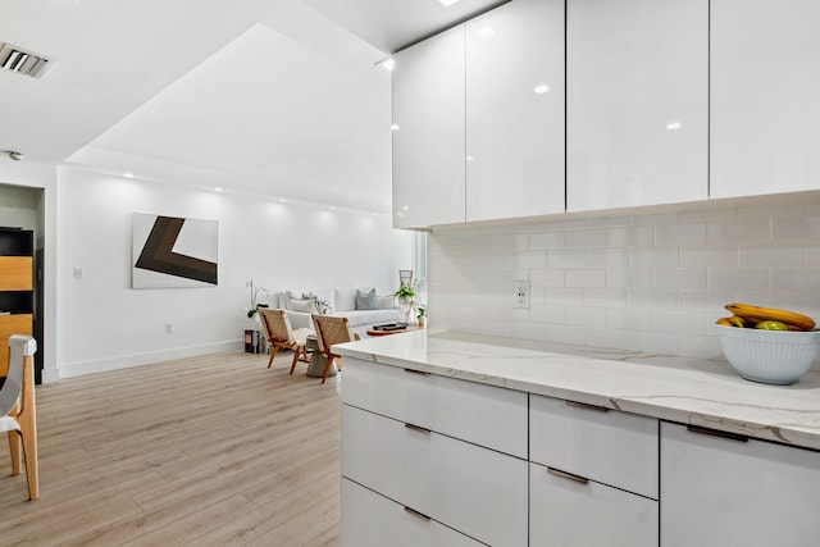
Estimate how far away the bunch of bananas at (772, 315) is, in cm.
112.5
